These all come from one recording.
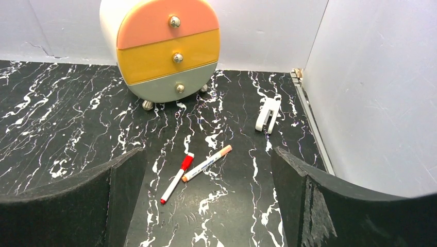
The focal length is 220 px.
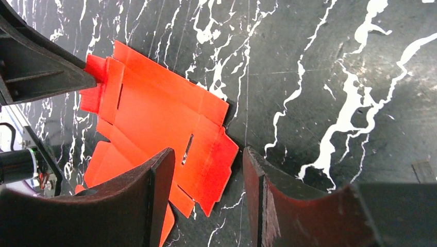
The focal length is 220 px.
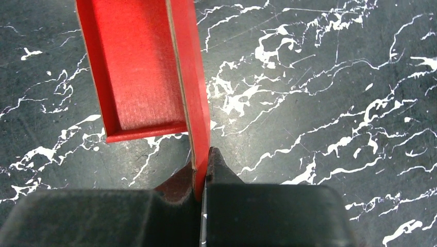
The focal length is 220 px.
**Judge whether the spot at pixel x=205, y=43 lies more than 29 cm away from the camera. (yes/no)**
no

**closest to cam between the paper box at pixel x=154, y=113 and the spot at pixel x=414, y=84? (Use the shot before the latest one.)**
the spot at pixel x=414, y=84

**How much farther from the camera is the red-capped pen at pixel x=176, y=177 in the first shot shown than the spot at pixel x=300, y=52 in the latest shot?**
20.3 cm

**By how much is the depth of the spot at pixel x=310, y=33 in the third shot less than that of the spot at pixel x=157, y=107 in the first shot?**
34.5 cm

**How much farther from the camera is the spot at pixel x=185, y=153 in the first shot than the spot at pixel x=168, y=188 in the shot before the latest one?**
33.7 cm

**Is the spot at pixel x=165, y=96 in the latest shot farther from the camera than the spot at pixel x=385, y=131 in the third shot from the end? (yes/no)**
no

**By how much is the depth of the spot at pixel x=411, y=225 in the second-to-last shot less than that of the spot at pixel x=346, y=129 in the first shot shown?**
43.1 cm

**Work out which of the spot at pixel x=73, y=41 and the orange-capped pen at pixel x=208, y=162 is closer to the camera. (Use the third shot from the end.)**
the orange-capped pen at pixel x=208, y=162

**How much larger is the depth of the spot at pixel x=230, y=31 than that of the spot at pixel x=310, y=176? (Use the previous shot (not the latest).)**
2.6 cm

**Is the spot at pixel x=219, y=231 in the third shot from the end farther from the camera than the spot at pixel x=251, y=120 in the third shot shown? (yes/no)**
yes

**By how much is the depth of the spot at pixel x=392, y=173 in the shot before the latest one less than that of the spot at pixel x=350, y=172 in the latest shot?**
10.9 cm

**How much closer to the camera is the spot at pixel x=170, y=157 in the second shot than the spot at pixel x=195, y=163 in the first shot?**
31.4 cm

